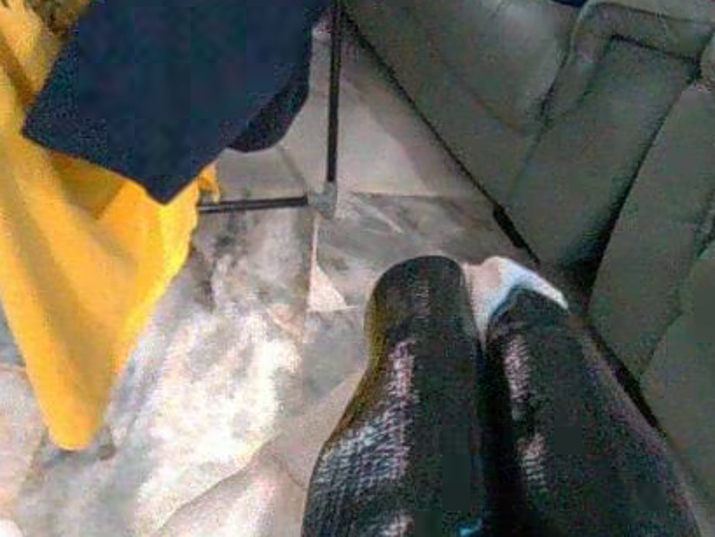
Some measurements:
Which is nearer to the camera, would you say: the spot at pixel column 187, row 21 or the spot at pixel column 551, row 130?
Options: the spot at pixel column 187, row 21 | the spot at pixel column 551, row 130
the spot at pixel column 187, row 21
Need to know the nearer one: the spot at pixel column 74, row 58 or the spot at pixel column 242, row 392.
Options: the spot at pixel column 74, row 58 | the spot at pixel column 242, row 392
the spot at pixel column 74, row 58
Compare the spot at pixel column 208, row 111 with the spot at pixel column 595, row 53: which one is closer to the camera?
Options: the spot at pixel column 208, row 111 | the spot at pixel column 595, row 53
the spot at pixel column 208, row 111
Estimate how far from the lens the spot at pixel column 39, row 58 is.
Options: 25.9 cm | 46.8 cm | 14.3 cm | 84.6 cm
46.8 cm
